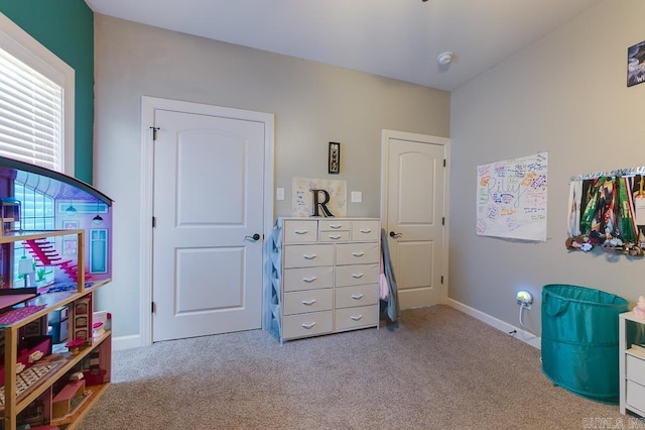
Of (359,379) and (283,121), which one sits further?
(283,121)

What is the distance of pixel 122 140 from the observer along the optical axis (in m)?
2.15

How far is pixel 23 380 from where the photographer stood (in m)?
1.04

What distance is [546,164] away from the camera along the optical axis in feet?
7.34

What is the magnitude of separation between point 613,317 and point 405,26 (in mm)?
2437

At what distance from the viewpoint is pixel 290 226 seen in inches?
89.1

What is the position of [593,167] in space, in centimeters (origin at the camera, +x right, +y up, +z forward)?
(196, 35, 195)

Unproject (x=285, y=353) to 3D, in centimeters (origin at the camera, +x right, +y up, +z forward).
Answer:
(-29, -110, 214)

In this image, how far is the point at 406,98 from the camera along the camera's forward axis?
304cm

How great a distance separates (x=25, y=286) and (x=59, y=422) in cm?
62

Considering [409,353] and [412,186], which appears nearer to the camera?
[409,353]

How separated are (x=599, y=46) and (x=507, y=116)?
2.37 feet

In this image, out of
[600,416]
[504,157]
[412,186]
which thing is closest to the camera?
[600,416]

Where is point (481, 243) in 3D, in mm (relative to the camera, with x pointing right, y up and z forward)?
(1669, -302, 2838)

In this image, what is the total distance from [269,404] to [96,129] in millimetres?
2338

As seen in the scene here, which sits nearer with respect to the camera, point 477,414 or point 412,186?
point 477,414

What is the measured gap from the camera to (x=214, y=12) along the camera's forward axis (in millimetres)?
2031

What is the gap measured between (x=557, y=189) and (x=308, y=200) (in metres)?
2.09

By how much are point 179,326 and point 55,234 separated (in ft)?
5.01

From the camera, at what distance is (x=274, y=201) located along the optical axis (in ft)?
8.42

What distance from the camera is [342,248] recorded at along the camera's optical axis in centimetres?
243

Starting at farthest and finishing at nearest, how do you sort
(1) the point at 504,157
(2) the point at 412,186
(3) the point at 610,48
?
(2) the point at 412,186
(1) the point at 504,157
(3) the point at 610,48

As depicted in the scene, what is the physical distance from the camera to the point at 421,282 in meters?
3.17
